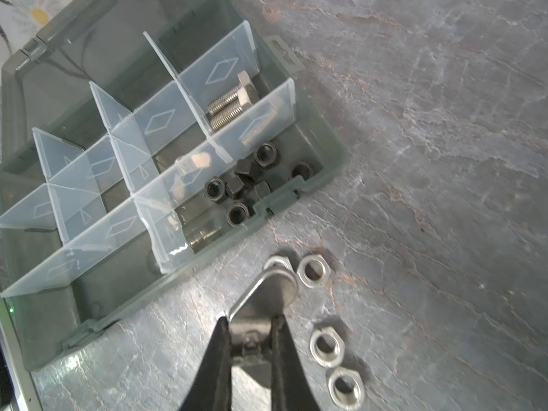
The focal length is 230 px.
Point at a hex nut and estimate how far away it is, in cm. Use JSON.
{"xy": [329, 356], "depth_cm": 17.1}
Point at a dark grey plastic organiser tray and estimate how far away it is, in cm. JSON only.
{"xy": [92, 45], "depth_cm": 31.7}
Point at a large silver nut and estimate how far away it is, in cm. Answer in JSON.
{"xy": [341, 373], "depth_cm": 16.3}
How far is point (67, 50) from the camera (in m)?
0.328
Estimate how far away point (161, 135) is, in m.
0.232
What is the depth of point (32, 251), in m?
0.236
